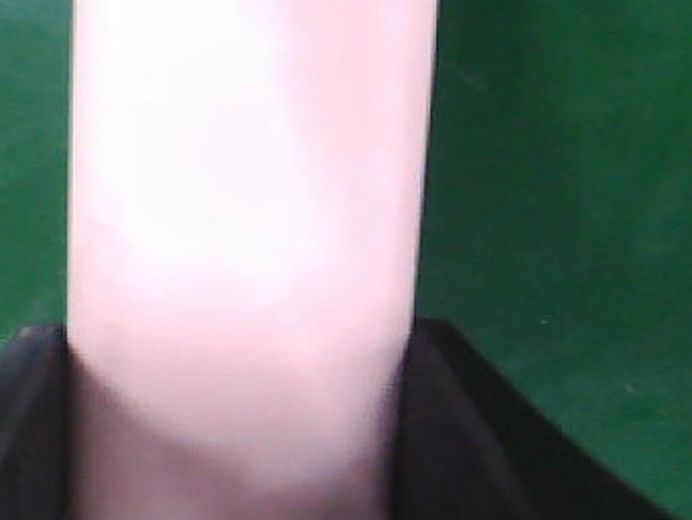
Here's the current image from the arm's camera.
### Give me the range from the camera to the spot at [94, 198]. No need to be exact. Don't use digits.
Eleven centimetres

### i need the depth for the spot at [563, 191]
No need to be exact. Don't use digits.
Twenty-two centimetres

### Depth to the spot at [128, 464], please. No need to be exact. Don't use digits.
Nine centimetres

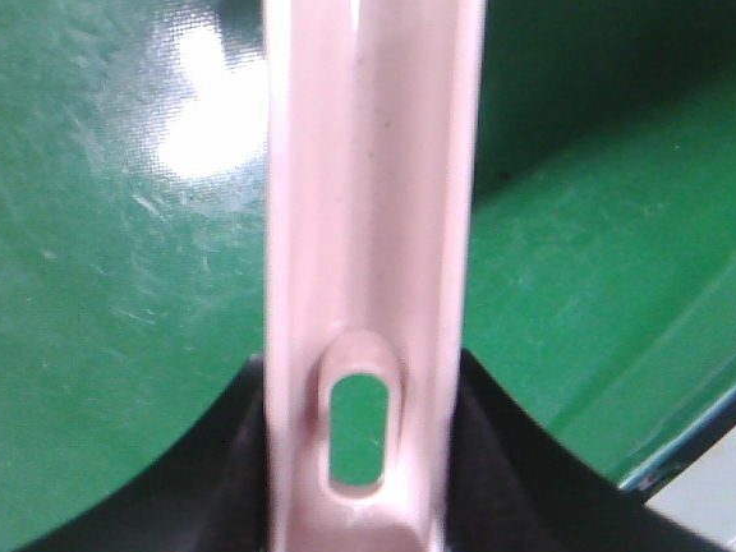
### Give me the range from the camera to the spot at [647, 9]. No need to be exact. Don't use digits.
Fifteen centimetres

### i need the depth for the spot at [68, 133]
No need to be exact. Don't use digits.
Seventeen centimetres

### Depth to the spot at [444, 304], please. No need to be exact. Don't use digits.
Ten centimetres

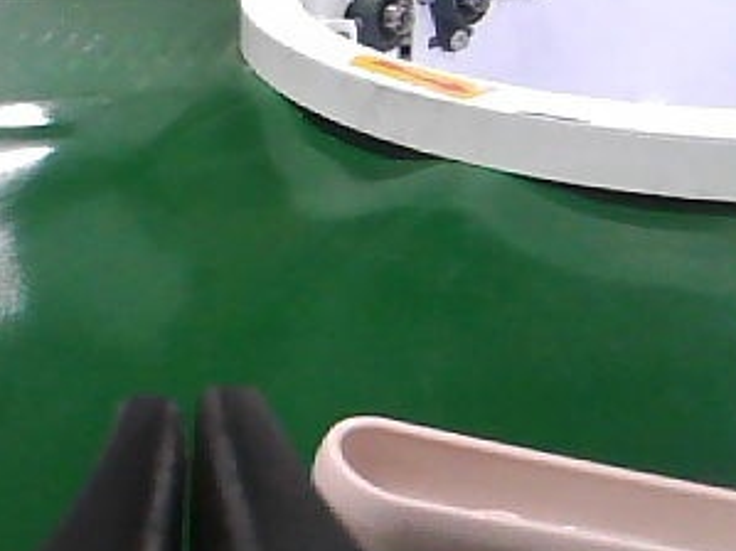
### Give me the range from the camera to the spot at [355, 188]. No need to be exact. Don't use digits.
Sixty-one centimetres

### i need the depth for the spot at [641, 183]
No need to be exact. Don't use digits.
Fifty-nine centimetres

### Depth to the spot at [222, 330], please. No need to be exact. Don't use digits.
Forty-eight centimetres

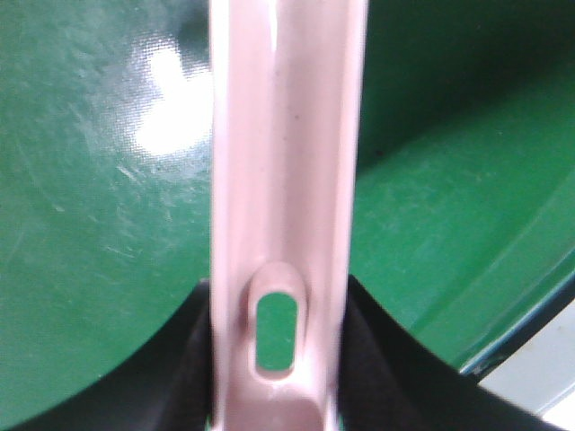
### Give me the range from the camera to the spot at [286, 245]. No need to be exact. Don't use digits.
Twelve centimetres

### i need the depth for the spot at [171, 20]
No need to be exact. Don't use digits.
Fifteen centimetres

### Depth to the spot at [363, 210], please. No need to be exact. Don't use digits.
Nineteen centimetres

